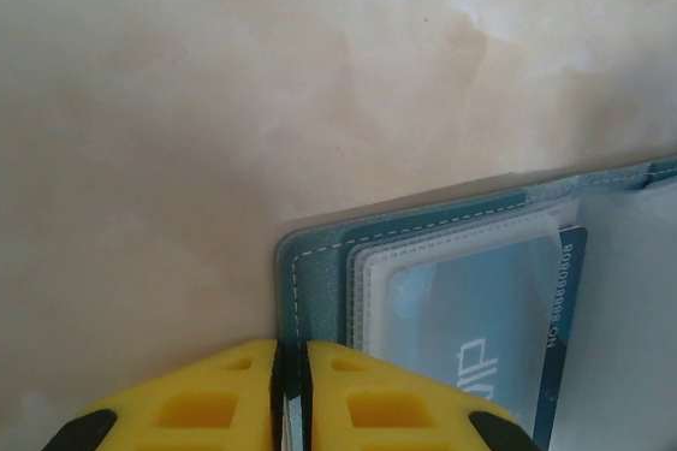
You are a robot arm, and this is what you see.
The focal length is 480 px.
Question: Does the blue credit card at 477,336 sit on the left-hand side of the gripper in this picture? Yes or no?
Answer: no

Question: How much farther forward along the gripper's axis is the blue credit card at 477,336 than the fingertips?
Answer: 1.1 cm

